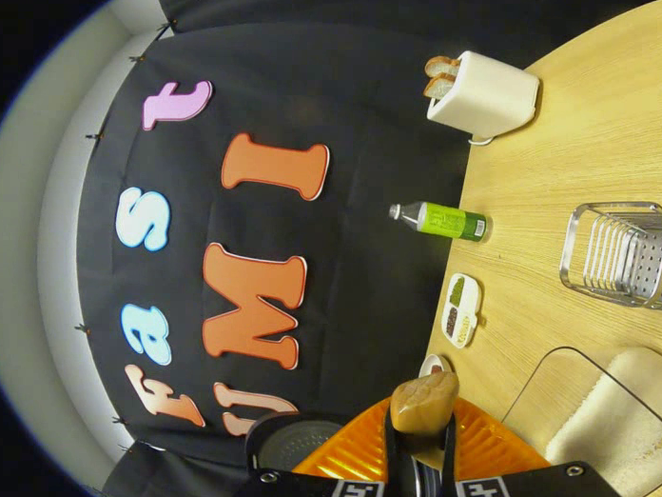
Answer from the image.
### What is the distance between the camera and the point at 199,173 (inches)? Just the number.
32.8

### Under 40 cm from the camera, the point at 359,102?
nope

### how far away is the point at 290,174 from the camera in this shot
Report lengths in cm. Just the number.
81.3

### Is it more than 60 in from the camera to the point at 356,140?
nope

